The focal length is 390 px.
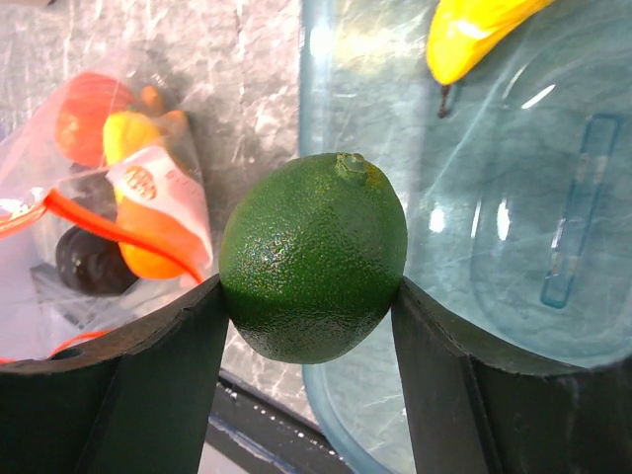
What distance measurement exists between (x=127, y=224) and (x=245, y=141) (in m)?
0.131

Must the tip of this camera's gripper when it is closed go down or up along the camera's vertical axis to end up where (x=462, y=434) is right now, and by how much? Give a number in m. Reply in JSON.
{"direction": "down", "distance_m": 0.018}

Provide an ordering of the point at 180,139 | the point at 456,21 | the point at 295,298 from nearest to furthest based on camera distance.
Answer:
the point at 295,298, the point at 456,21, the point at 180,139

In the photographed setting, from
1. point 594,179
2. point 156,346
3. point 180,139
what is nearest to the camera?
point 156,346

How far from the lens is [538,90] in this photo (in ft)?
0.654

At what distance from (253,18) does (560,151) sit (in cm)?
22.4

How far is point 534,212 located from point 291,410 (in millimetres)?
311

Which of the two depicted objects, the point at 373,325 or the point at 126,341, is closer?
the point at 126,341

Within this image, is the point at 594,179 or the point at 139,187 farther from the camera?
the point at 139,187

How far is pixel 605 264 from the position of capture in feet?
0.678

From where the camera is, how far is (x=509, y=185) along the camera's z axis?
222 millimetres

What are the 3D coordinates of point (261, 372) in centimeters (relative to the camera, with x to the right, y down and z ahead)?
(-6.7, 14.7, 41.3)

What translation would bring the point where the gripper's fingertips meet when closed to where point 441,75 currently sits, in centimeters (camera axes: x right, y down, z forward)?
(6.7, -10.2, 5.2)

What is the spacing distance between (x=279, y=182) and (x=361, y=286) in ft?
0.131

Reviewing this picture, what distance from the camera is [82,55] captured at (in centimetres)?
41.2

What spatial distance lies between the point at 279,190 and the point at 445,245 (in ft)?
0.551

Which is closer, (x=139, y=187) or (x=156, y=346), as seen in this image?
(x=156, y=346)

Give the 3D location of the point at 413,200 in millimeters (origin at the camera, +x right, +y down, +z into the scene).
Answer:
(59, -23, 257)

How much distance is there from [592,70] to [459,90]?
63 millimetres

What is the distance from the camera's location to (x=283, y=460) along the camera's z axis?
1.438ft

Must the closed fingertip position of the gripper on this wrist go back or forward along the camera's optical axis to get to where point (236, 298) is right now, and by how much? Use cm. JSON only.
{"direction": "back", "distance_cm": 2.6}

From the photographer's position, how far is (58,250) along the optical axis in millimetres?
297

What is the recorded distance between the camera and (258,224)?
0.378 feet

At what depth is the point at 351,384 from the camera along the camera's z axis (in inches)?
13.52

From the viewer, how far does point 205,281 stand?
0.133 metres

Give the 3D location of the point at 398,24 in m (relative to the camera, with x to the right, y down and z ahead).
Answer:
(0.044, -0.124, 0.227)

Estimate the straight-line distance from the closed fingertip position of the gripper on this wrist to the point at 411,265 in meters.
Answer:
0.141
